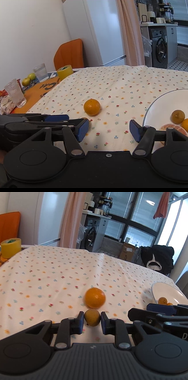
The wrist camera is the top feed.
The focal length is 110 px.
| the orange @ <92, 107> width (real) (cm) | 4 |
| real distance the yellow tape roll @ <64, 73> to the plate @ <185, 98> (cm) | 48 |
